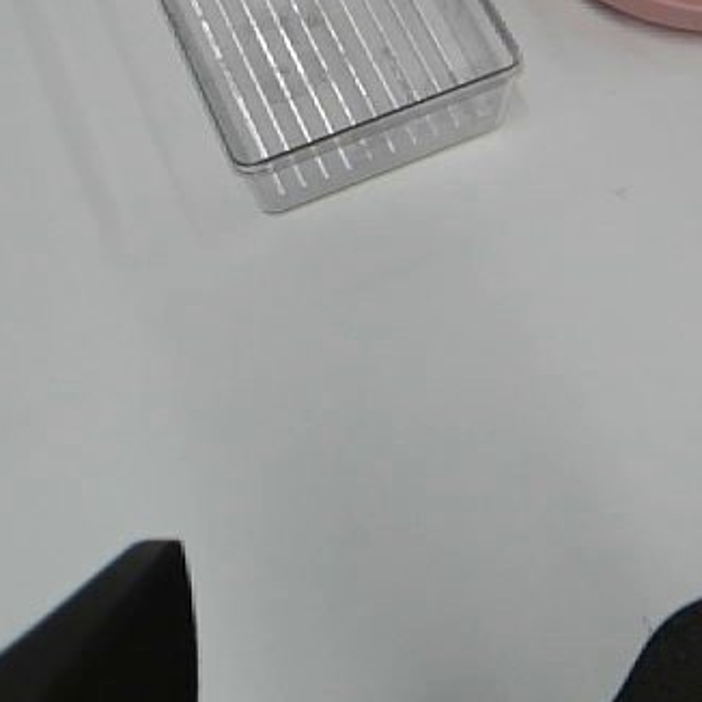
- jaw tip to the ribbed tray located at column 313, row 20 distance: 17.5in
